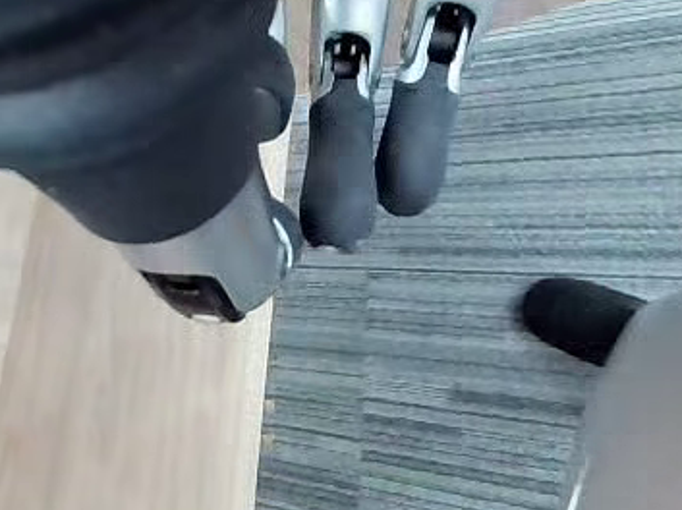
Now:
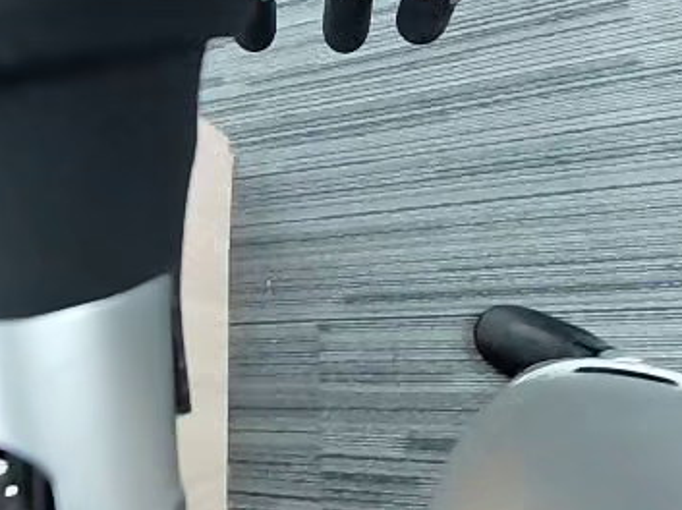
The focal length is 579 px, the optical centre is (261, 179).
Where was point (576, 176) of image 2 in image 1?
[657, 137]
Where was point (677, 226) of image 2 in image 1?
out of view
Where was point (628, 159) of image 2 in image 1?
out of view
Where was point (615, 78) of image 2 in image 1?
out of view
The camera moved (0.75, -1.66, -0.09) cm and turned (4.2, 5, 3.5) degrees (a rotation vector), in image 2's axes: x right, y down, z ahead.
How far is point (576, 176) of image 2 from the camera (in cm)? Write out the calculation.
Same point in image 1: (657, 137)
Lens distortion: small
Without the rotation = (657, 137) rotated by (-4.2, -5, -3.5) degrees = (584, 159)
Shift in y = 159 - 176 = -17 px
Pixels from centre = 159 - 179 = -20 px
Depth = (focal length × move down - pixels from centre × move ahead) / shift = (579 × (-1.66) - (-20) × (-0.09)) / (-17) = (-961.14 - 1.8) / (-17) = -962.94 / (-17) = 56.6 cm
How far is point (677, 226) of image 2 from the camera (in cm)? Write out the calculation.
Same point in image 1: out of view, so can't triangulate
Depth ≈ 52.5 cm
